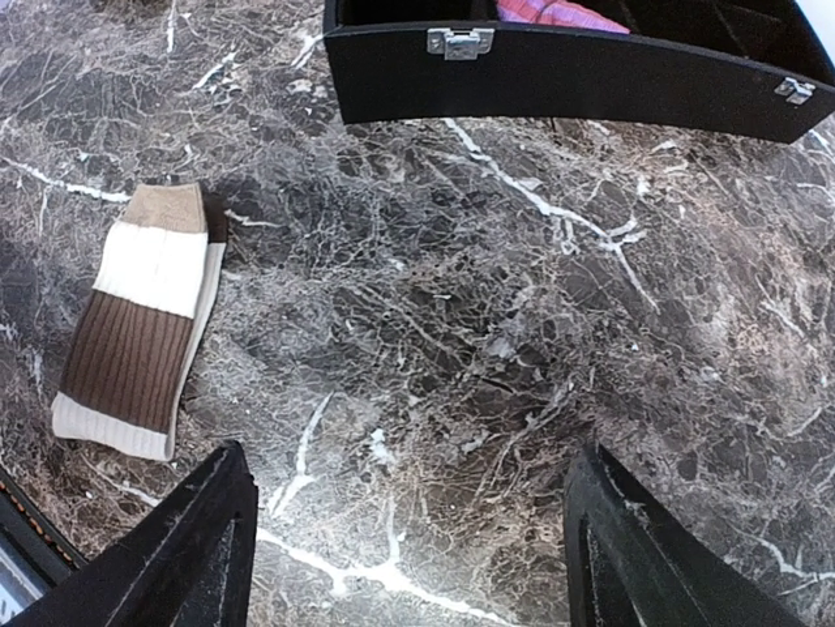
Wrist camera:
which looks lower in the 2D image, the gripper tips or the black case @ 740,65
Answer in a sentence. The gripper tips are lower in the 2D image.
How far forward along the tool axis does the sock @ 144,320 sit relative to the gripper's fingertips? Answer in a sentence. Looking down the gripper's axis, the fingertips are behind the sock @ 144,320 by 12.4 centimetres.
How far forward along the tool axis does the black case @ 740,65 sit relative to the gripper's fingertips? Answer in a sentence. Looking down the gripper's axis, the fingertips are behind the black case @ 740,65 by 18.0 centimetres.
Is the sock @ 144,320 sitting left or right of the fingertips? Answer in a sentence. With respect to the fingers, the sock @ 144,320 is located on the left.
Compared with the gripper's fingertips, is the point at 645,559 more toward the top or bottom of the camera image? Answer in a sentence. The point at 645,559 is closer to the bottom edge than the gripper's fingertips.
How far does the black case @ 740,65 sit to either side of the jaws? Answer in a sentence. The horizontal offset in the image from the tool tip to the black case @ 740,65 is 18.8 centimetres right.
